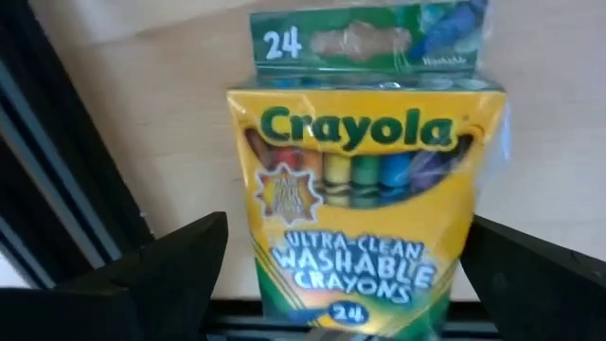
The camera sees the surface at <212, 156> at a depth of 142 millimeters.
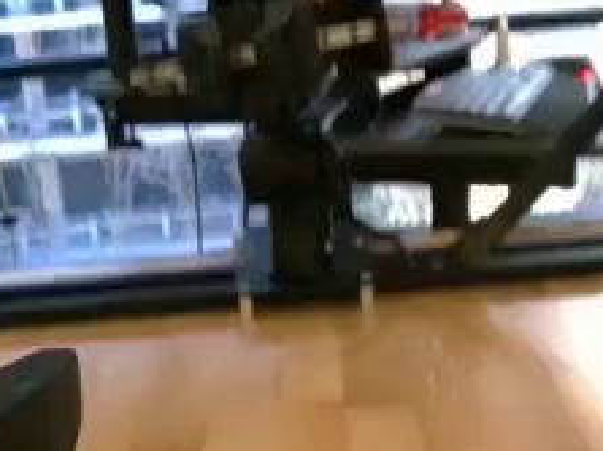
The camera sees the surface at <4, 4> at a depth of 3250 millimeters.
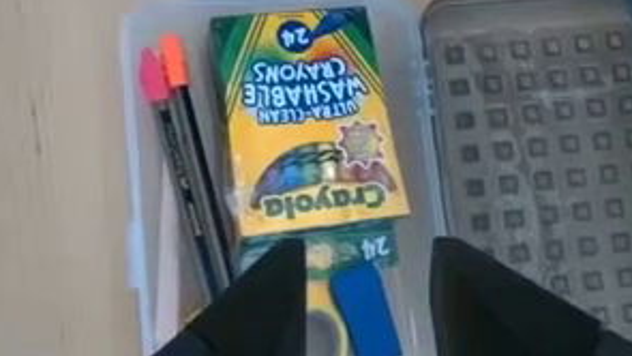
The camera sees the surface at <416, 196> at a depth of 311 millimeters.
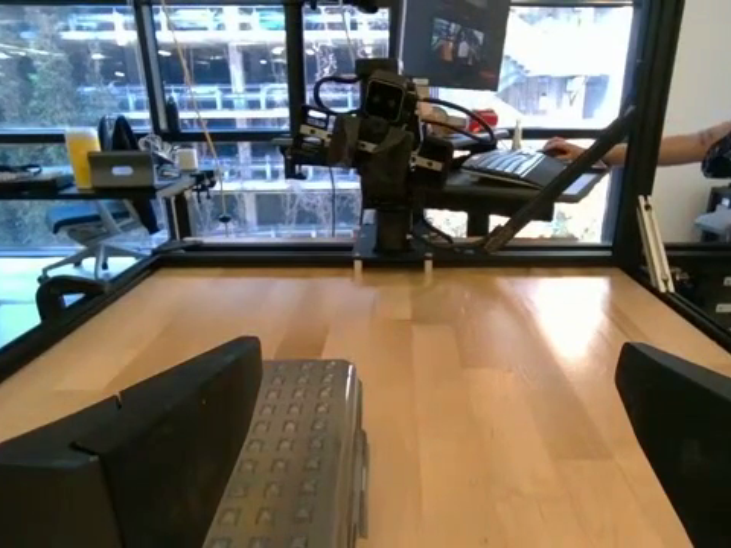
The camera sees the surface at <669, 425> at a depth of 85 millimeters.
